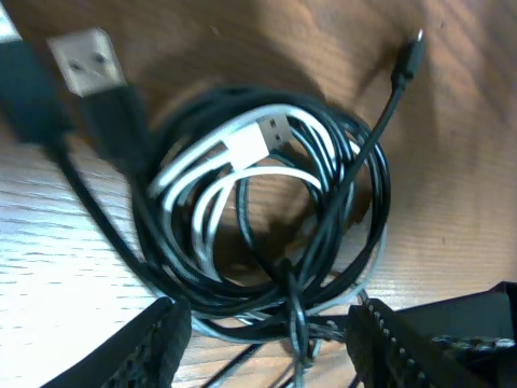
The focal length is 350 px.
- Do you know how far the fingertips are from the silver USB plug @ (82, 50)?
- 3.8 in
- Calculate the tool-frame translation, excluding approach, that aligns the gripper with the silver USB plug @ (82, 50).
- left by 2.2 in and up by 2.6 in
